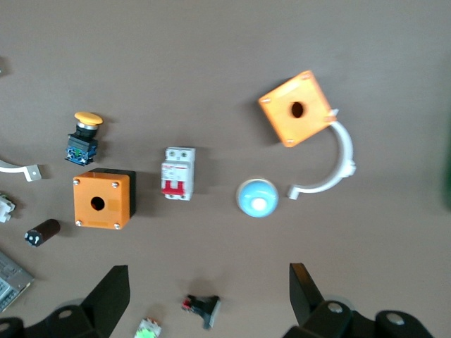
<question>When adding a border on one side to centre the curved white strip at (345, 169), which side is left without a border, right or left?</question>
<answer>left</answer>
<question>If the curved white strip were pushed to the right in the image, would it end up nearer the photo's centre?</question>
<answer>no</answer>
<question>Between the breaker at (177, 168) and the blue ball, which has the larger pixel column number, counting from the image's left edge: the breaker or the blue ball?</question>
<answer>the blue ball</answer>
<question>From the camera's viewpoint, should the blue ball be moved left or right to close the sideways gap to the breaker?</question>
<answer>left</answer>
